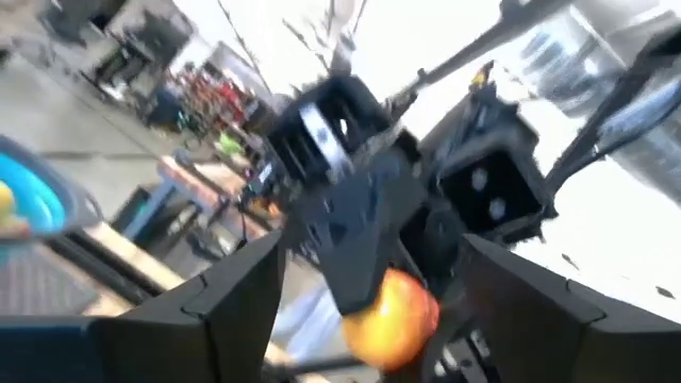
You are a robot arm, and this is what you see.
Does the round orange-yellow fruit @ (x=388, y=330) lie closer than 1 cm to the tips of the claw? no
